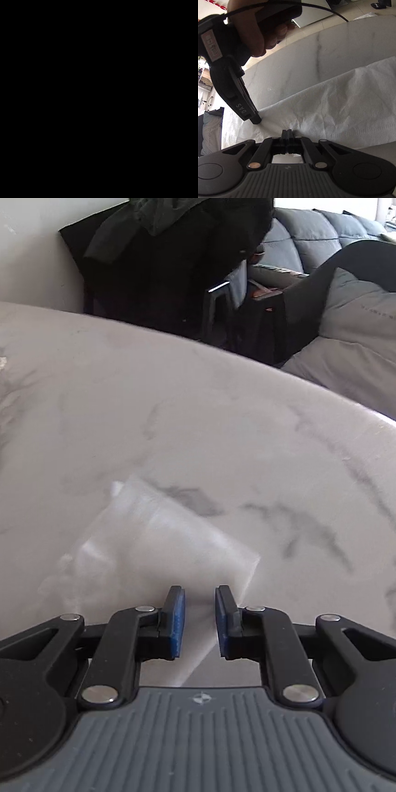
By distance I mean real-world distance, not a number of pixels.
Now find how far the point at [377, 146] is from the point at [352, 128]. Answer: Taking depth into account, the point at [352, 128] and the point at [377, 146] are 4.1 centimetres apart.
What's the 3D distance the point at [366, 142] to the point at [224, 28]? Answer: Going straight from the point at [366, 142] to the point at [224, 28] covers 19.8 centimetres.
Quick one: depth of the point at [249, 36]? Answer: The camera is separated from the point at [249, 36] by 9.8 centimetres.
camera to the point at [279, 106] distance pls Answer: The point at [279, 106] has a depth from the camera of 20.3 centimetres.
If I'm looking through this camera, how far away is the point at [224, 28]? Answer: Along the camera's viewing axis, the point at [224, 28] is 7.7 centimetres out.
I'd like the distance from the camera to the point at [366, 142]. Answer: The point at [366, 142] lies at roughly 11.1 centimetres from the camera.
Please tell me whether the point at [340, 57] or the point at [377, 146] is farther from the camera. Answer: In this photo, of the point at [340, 57] and the point at [377, 146], the more distant one is the point at [340, 57].
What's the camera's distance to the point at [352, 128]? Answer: In this image, the depth of the point at [352, 128] is roughly 12.6 centimetres.
